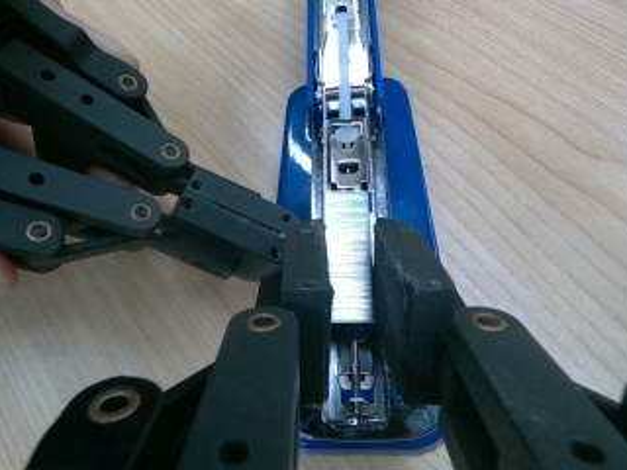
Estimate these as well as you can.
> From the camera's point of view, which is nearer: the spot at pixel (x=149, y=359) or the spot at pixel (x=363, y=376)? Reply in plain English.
Of the two, the spot at pixel (x=149, y=359) and the spot at pixel (x=363, y=376), the one nearest the camera is the spot at pixel (x=363, y=376).
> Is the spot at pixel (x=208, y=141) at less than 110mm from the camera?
No
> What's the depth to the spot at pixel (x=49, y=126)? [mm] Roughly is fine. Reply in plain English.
The spot at pixel (x=49, y=126) sits 110mm from the camera.
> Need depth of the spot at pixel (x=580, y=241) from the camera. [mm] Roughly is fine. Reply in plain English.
The spot at pixel (x=580, y=241) appears at a camera distance of 145mm.
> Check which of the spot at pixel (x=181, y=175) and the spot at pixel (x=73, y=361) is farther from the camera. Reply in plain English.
Of the spot at pixel (x=181, y=175) and the spot at pixel (x=73, y=361), the more distant from the viewpoint is the spot at pixel (x=73, y=361).
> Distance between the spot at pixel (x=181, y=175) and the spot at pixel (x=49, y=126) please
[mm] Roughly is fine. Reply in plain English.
From the spot at pixel (x=181, y=175) to the spot at pixel (x=49, y=126) it is 35mm.
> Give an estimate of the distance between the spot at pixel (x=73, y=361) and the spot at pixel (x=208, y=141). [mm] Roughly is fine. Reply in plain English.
The vector from the spot at pixel (x=73, y=361) to the spot at pixel (x=208, y=141) has a length of 98mm.
